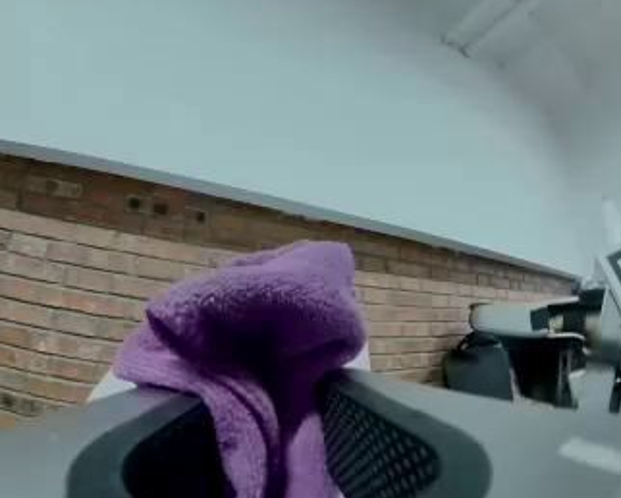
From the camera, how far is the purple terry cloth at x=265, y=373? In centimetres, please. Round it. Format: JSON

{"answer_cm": 10}

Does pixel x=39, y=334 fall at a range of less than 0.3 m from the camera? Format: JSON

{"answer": false}

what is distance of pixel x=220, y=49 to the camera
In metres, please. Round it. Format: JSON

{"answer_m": 0.78}

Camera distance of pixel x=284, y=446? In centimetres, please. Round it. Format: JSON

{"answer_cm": 10}

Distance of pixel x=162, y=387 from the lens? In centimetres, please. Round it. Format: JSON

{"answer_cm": 9}

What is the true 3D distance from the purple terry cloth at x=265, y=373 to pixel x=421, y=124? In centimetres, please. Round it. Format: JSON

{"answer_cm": 130}

